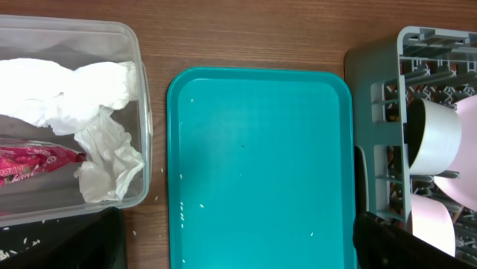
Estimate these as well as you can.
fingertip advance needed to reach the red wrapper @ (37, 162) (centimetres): 14
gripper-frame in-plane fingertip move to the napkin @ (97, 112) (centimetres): 17 left, 3 down
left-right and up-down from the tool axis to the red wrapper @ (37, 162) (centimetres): 21 left, 6 down
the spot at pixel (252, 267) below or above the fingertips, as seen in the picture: below
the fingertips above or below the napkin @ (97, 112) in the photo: below
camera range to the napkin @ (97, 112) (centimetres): 29
